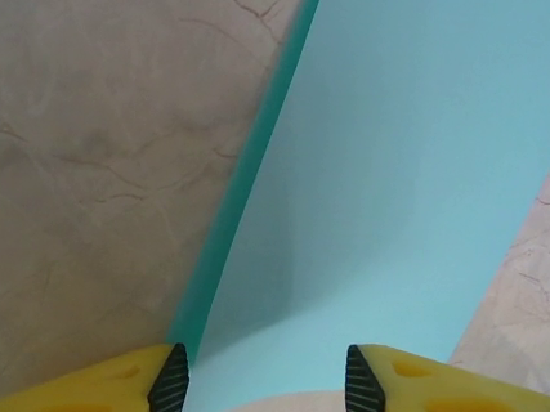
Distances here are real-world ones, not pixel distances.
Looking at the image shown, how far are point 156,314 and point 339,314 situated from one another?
0.047 m

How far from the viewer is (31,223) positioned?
2.72 inches

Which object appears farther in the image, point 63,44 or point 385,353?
point 385,353

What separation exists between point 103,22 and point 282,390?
0.090 metres

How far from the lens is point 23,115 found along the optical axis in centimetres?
6.2

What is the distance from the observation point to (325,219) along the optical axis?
102mm

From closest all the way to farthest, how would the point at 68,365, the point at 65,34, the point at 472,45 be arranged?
the point at 65,34, the point at 68,365, the point at 472,45

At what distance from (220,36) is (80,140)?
2.5 centimetres

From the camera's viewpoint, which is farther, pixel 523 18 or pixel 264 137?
pixel 523 18

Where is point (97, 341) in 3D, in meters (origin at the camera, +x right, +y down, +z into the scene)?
(-0.029, 0.022, 0.084)

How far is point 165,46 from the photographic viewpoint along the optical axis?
0.068 meters

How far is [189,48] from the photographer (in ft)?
0.231

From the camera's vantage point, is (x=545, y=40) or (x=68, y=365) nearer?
(x=68, y=365)

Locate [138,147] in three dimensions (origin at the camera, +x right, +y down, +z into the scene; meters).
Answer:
(-0.020, -0.009, 0.073)

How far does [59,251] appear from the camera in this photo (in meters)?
0.073

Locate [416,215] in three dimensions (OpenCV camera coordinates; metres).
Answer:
(0.033, 0.002, 0.118)

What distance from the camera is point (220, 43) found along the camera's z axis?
73 millimetres

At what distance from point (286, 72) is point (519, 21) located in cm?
6.1

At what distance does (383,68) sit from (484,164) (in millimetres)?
47

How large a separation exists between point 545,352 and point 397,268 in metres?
0.126

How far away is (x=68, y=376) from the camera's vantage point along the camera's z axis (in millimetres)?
77

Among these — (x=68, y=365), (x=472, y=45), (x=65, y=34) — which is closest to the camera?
(x=65, y=34)

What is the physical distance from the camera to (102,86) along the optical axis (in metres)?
0.066
